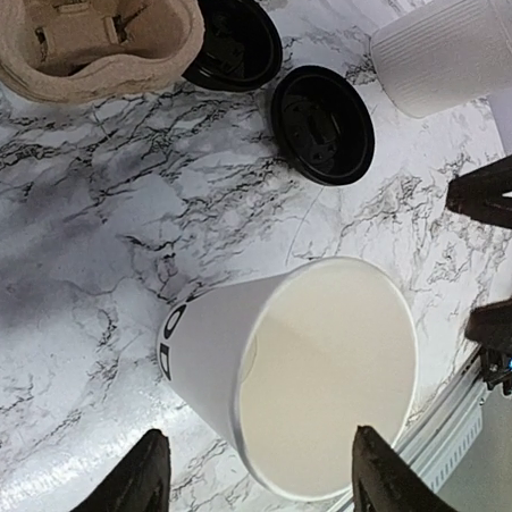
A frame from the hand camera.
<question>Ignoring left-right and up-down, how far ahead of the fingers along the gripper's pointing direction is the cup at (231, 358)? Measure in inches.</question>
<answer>around 0.8 in</answer>
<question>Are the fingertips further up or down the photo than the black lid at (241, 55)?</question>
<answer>down</answer>
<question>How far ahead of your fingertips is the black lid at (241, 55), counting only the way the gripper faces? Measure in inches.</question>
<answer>around 8.3 in</answer>
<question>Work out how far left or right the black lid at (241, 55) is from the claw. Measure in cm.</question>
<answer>left by 1.2 cm</answer>
